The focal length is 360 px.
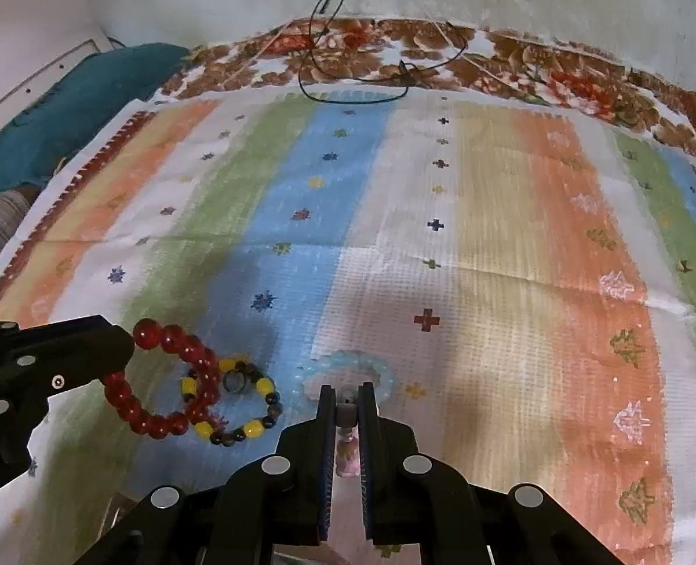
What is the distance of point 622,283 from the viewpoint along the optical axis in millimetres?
282

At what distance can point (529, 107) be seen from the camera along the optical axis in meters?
0.521

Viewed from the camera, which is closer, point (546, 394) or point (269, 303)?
point (546, 394)

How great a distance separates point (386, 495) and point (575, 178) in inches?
18.83

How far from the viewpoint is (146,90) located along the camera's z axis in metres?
0.705

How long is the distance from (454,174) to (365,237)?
0.494 feet

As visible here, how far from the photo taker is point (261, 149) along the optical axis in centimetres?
47.5

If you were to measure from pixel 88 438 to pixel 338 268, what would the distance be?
27.7 cm

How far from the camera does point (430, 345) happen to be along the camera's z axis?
26.5 cm

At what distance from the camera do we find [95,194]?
1.577 feet

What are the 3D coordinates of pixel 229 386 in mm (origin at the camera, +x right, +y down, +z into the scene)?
(-93, 81, 260)

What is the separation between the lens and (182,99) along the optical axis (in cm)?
68.4

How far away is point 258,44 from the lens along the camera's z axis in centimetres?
75.9

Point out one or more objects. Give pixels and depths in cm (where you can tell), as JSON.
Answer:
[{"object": "yellow-and-dark bead bracelet", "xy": [236, 403]}, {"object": "striped cloth", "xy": [498, 257], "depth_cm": 31.2}, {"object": "black cable", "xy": [353, 85]}]

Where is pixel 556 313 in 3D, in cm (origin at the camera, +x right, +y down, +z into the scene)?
(18.0, 2.4, 26.9)

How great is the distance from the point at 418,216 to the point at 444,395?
0.616 feet

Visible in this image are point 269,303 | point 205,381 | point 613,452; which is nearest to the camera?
point 205,381

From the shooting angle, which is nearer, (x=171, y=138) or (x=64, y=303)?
(x=64, y=303)
